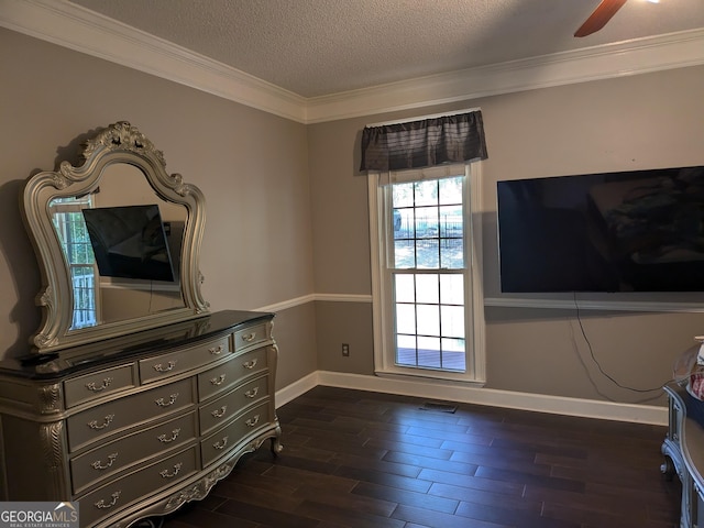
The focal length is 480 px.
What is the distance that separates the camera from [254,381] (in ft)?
10.2

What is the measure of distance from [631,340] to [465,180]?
1.73 metres

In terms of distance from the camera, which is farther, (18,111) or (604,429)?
(604,429)

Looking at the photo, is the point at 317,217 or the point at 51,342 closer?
the point at 51,342

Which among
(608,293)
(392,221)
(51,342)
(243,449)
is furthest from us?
(392,221)

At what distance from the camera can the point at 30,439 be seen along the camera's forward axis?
2.04 meters

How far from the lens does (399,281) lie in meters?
4.39

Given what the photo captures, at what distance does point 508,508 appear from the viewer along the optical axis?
2.55 metres

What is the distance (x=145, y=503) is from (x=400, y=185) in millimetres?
3049

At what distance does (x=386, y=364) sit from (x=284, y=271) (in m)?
1.28

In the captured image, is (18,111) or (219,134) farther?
(219,134)

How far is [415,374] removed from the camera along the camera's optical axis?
4.31 meters

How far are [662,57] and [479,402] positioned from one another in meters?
2.90

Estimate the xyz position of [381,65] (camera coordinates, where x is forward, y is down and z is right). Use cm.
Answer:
(366, -151, 22)

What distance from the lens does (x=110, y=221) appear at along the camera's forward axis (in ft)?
8.86

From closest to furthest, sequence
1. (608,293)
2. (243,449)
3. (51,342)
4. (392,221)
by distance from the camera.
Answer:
(51,342) → (243,449) → (608,293) → (392,221)

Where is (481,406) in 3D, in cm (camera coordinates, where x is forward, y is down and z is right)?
(401, 118, 107)

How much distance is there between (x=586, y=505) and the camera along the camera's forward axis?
255 centimetres

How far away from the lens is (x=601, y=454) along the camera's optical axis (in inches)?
122

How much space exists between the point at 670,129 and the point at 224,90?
3.22 metres

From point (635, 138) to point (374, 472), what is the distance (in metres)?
2.95

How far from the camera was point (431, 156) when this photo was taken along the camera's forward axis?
13.2 feet

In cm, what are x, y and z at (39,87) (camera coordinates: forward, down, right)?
(245, -90, -159)
